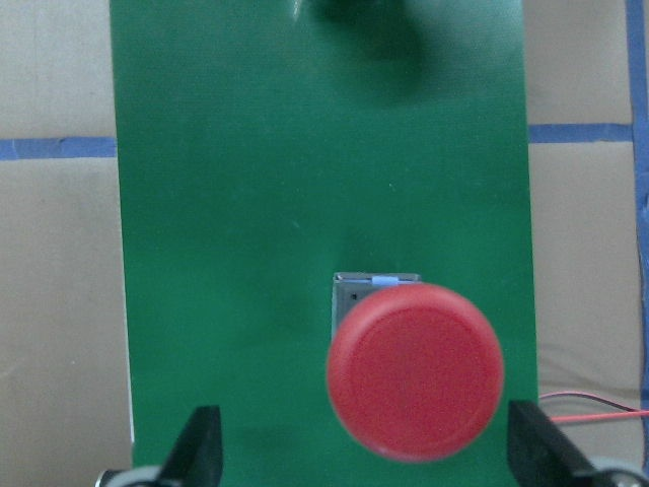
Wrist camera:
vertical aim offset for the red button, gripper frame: Up 31mm
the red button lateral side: Right
